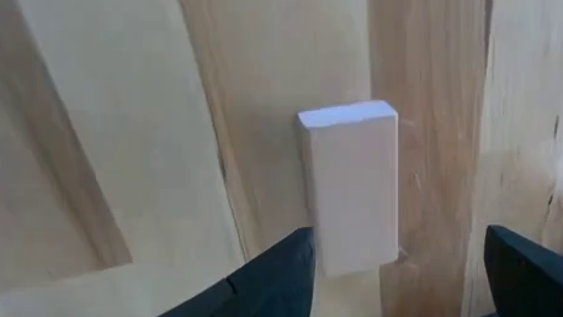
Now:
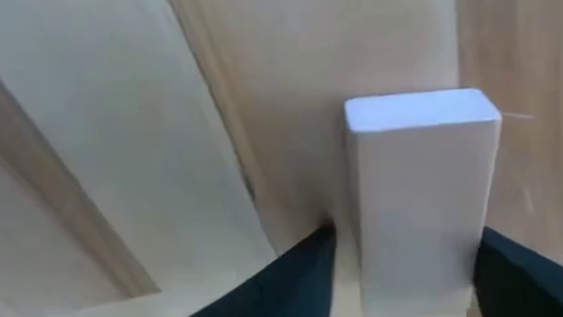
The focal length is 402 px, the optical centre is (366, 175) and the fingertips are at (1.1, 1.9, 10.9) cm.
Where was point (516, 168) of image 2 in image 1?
[411, 161]
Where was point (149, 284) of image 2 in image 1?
[124, 254]
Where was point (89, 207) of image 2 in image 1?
[90, 181]
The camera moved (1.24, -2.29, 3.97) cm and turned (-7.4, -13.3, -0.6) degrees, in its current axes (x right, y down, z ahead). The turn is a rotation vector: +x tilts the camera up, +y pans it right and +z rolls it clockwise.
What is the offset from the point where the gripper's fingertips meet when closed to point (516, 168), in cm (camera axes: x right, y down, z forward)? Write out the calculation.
In image 1: (411, 161)
Lens distortion: small
Corrected for the turn = (411, 161) rotated by (7.4, 13.3, 0.6) degrees = (512, 107)
Disparity in y = 107 - 168 = -61 px
Pixels from centre = 107 - 175 = -68 px
Depth = (focal length * move down - pixels from centre * move ahead) / disparity = (402 * (-2.29) - (-68) * 3.97) / (-61) = (-920.58 - (-269.96)) / (-61) = -650.62 / (-61) = 10.7 cm
Right of the camera = (x - centre x) * depth / focal length = (516 - 366) * 10.7 / 402 = 4.0 cm
Down from the camera = (y - centre y) * depth / focal length = (168 - 175) * 10.7 / 402 = -0.2 cm
From the fingertips = (right, down, depth) - fingertips = (4.0, -0.2, 10.7) - (1.1, 1.9, 10.9) = (2.9, -2.1, -0.2) cm
Between the fingers? no
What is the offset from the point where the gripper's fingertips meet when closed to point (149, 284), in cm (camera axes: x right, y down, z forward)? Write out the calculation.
In image 1: (124, 254)
Lens distortion: small
Corrected for the turn = (124, 254) rotated by (7.4, 13.3, 0.6) degrees = (240, 194)
Disparity in x = 240 - 149 = 91 px
Pixels from centre = 240 - 366 = -126 px
Depth = (focal length * move right - pixels from centre * move ahead) / disparity = (402 * 1.24 - (-126) * 3.97) / 91 = (498.48 - (-500.22)) / 91 = 998.7 / 91 = 11.0 cm
Right of the camera = (x - centre x) * depth / focal length = (149 - 366) * 11.0 / 402 = -5.9 cm
Down from the camera = (y - centre y) * depth / focal length = (284 - 175) * 11.0 / 402 = 3.0 cm
From the fingertips = (right, down, depth) - fingertips = (-5.9, 3.0, 11.0) - (1.1, 1.9, 10.9) = (-7.0, 1.1, 0.1) cm
Between the fingers? no
